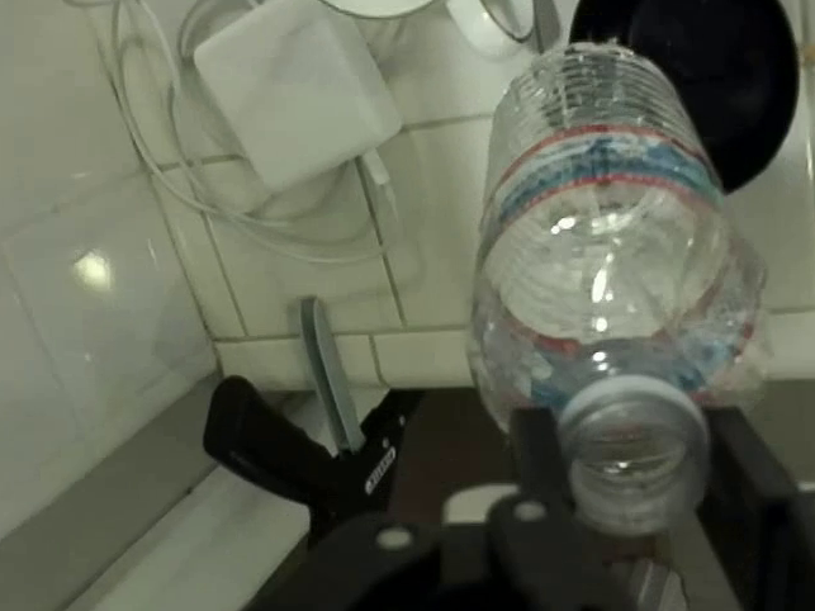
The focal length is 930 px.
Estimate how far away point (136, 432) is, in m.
0.52
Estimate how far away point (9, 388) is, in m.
0.44
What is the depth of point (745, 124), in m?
0.38
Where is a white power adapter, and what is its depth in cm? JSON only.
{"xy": [288, 69], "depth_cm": 41.9}
